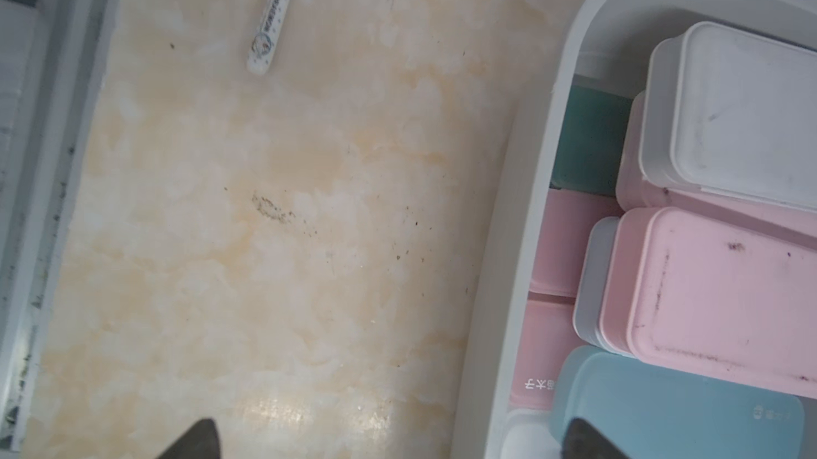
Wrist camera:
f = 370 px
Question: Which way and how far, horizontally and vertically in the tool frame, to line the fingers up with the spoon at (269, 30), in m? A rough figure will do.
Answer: left by 0.07, up by 0.08

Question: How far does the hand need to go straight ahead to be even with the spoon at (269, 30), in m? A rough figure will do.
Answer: 0.21

